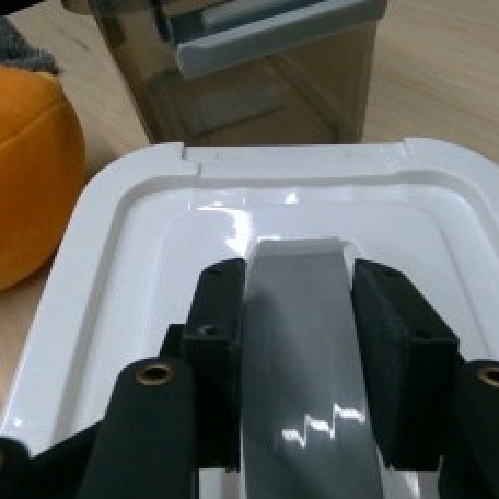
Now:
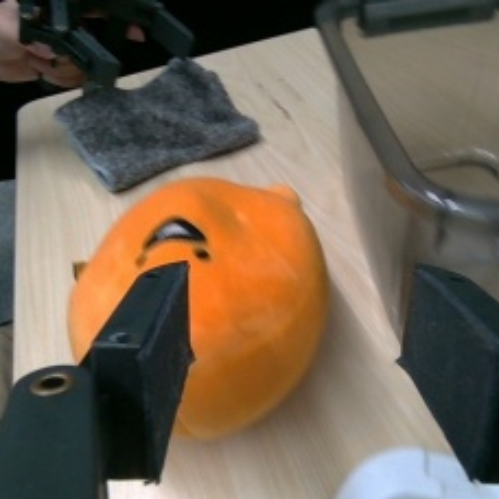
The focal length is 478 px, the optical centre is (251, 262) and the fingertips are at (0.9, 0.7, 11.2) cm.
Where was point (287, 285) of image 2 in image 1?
[8, 116]
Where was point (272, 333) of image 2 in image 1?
out of view
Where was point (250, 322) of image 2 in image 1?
out of view
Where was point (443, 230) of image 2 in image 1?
[116, 21]
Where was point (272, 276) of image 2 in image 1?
out of view
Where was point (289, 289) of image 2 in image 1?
[10, 119]
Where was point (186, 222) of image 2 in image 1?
out of view
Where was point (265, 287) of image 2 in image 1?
out of view
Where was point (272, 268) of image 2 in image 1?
out of view
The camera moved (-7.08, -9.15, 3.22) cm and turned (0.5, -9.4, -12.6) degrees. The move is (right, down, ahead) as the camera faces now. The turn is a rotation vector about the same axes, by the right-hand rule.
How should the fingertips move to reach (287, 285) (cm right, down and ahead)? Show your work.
Same point in image 1: (8, 116)
Lens distortion: small
With the camera's turn undone = (8, 116) rotated by (-0.5, 9.4, 12.6) degrees = (134, 91)
Shift in y = 91 - 285 = -194 px
Pixels from centre = 91 - 262 = -171 px
Depth = (focal length · move down - pixels from centre · move ahead) / shift = (478 · (-9.15) - (-171) · 3.22) / (-194) = (-4373.7 - (-550.62)) / (-194) = -3823.08 / (-194) = 19.7 cm
Right of the camera = (x - centre x) · depth / focal length = (287 - 251) · 19.7 / 478 = 1.5 cm
Down from the camera = (y - centre y) · depth / focal length = (285 - 262) · 19.7 / 478 = 0.9 cm
From the fingertips = (right, down, depth) - fingertips = (1.5, 0.9, 19.7) - (0.9, 0.7, 11.2) = (0.6, 0.2, 8.5) cm
Between the fingers? no
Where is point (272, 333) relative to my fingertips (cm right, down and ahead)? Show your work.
Same point in image 1: out of view, so can't triangulate
Depth ≈ 18.5 cm
Right of the camera = (x - centre x) · depth / focal length = (272 - 251) · 18.5 / 478 = 0.8 cm
Down from the camera = (y - centre y) · depth / focal length = (333 - 262) · 18.5 / 478 = 2.7 cm
From the fingertips = (right, down, depth) - fingertips = (0.8, 2.7, 18.5) - (0.9, 0.7, 11.2) = (-0.1, 2.0, 7.3) cm
Between the fingers? no
